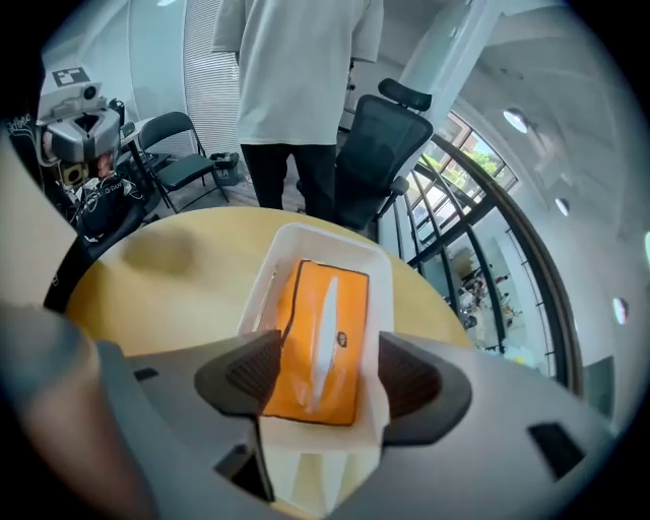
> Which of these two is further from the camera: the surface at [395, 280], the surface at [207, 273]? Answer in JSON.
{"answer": "surface at [395, 280]"}
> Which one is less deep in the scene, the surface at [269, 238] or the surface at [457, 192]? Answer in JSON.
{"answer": "surface at [269, 238]"}
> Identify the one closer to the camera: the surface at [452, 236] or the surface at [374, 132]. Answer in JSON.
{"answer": "surface at [452, 236]"}
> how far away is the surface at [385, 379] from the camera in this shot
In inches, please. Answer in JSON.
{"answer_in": 3.7}
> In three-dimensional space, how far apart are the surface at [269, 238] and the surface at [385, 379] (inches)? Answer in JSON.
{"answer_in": 9.4}
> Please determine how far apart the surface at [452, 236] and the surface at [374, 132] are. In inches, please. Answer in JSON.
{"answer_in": 28.2}
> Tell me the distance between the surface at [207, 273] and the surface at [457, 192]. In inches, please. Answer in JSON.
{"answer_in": 192.1}
